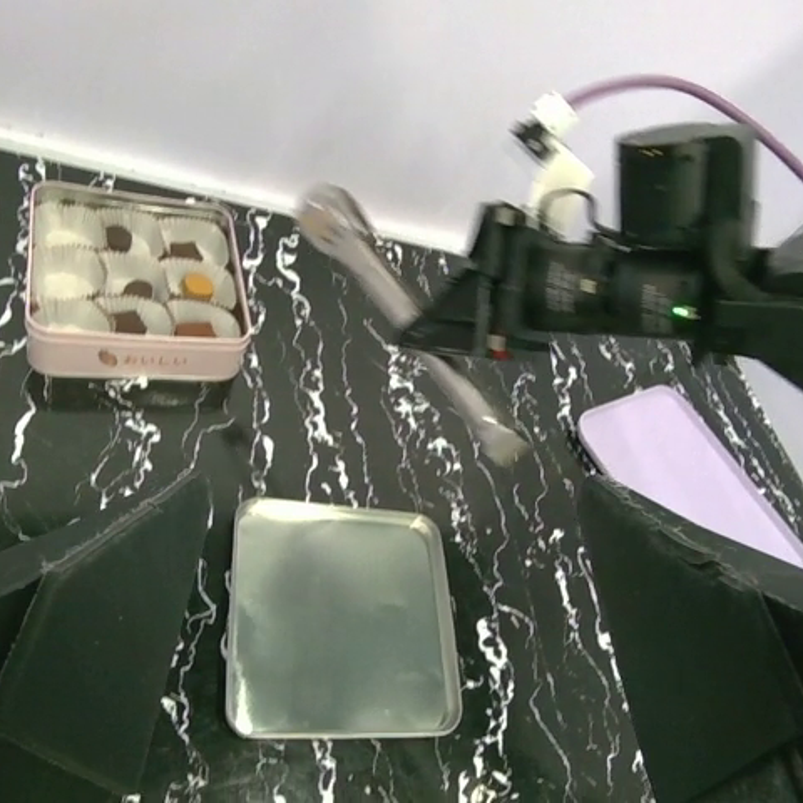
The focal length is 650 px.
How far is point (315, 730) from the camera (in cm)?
46.9
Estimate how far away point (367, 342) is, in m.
0.723
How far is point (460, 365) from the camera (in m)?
0.458
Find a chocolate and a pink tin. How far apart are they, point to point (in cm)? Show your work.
Chocolate: pixel (119, 238), depth ≈ 63.4 cm
Pink tin: pixel (134, 293), depth ≈ 60.2 cm
Offset in the image plane ≈ 6.6 cm
Depth offset = 63.4 - 60.2 = 3.2 cm
Straight-line distance = √(offset in the image plane² + depth offset²) = √(6.6² + 3.2²) = 7.3 cm
